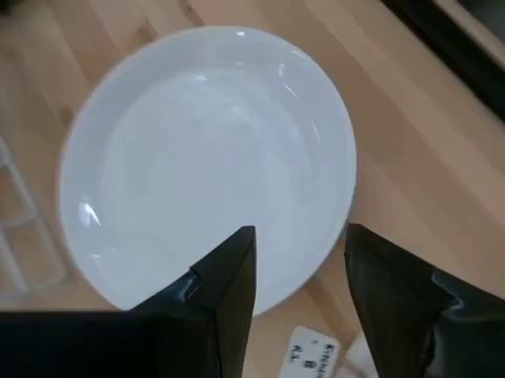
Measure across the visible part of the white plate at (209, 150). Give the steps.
Actual size ~ 22.7 cm
Opposite edges: (62, 163), (354, 174)
Apparent size = sqrt((354 - 62)**2 + (174 - 163)**2) = 292 px
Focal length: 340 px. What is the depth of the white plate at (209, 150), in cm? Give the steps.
Distance from the camera = focal length * actual size / apparent size = 340 * 22.7 / 292 = 26.4 cm
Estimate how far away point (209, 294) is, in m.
0.064
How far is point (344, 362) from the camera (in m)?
0.239
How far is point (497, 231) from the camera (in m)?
0.240
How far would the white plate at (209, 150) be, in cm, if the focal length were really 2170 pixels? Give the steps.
Distance from the camera = focal length * actual size / apparent size = 2170 * 22.7 / 292 = 168.7 cm
